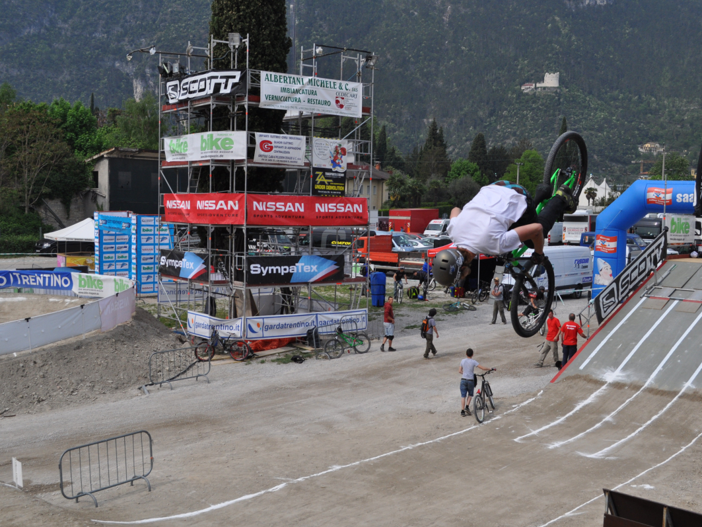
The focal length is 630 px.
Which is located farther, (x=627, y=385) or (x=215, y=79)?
(x=215, y=79)

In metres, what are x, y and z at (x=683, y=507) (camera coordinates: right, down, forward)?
(6.39, 4.69, 12.02)

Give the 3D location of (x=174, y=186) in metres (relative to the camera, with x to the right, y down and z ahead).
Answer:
(-17.66, -7.65, 63.51)

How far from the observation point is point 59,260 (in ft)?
135

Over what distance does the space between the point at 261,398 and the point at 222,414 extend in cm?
184

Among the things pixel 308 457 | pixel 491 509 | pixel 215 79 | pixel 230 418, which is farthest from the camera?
pixel 215 79

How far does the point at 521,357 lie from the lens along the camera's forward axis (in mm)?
24761

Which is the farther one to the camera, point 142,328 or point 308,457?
point 142,328

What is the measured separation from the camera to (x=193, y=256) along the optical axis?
2563 centimetres

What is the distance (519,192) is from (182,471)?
1002cm

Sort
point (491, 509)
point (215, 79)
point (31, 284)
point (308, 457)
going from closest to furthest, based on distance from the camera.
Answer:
point (491, 509) < point (308, 457) < point (215, 79) < point (31, 284)

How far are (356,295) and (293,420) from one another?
15432 mm

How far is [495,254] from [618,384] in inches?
521

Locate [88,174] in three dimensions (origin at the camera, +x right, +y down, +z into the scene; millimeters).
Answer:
(-27044, -9108, 65689)

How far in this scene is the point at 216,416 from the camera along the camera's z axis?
59.2 feet

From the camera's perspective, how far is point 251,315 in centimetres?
2632

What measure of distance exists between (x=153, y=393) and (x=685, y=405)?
15779 mm

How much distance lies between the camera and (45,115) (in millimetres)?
66356

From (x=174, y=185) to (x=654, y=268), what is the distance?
47306 millimetres

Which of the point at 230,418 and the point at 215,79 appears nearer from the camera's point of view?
the point at 230,418

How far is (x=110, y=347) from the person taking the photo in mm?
22777

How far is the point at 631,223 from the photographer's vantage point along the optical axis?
26041 millimetres

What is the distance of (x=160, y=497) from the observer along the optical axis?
1256cm
